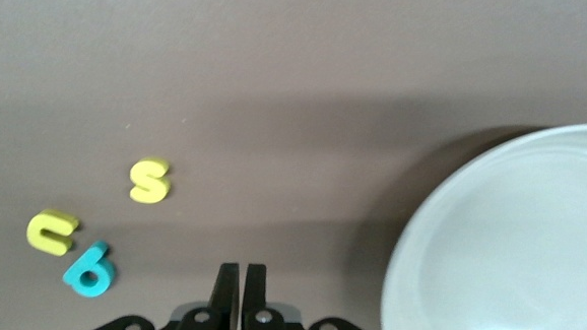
Query: how much left or right till im lined up with the plate located at (487, 297)
Result: 14.6 cm right
Query: How far forward of the tool tip is the plate located at (487, 297), along the tool axis?
Result: 7.2 cm
